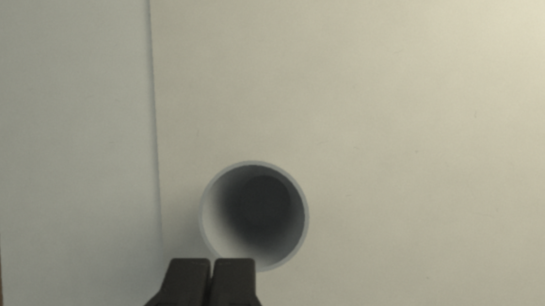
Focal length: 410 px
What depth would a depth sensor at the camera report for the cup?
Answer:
That's 15.1 in.
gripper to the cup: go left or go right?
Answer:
That's right.
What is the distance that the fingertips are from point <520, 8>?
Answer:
Something like 15.7 in.
